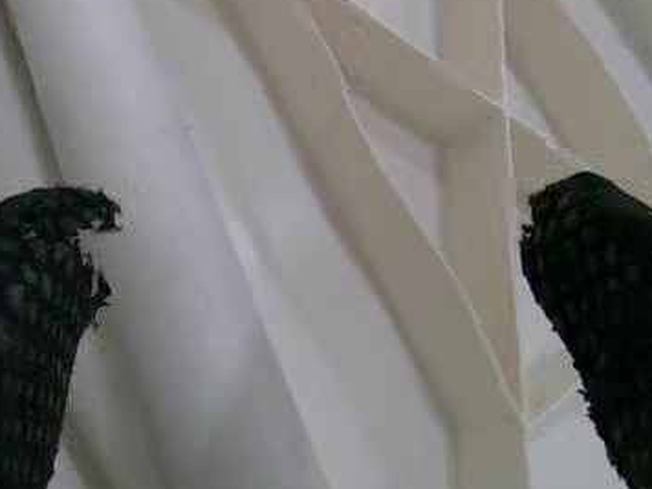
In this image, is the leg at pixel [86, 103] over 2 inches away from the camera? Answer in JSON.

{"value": true}

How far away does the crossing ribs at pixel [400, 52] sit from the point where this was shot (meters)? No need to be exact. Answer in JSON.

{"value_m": 0.20}

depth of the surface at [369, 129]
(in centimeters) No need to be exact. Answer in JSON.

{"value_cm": 20}

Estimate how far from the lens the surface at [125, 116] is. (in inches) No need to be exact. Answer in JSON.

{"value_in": 5}

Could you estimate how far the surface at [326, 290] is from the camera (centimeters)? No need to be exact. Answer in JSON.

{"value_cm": 19}

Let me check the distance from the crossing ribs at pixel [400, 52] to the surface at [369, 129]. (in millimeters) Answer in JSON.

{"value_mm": 23}

